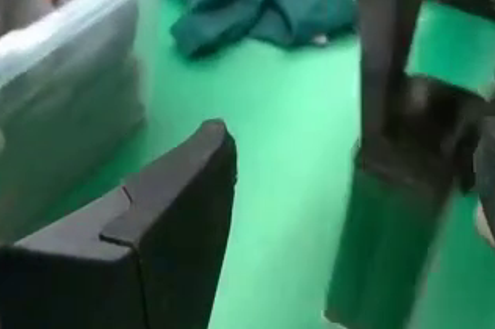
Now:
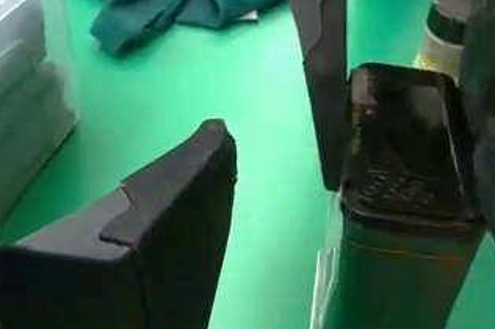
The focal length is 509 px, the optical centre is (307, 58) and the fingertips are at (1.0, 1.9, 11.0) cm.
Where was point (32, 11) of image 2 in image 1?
[130, 8]
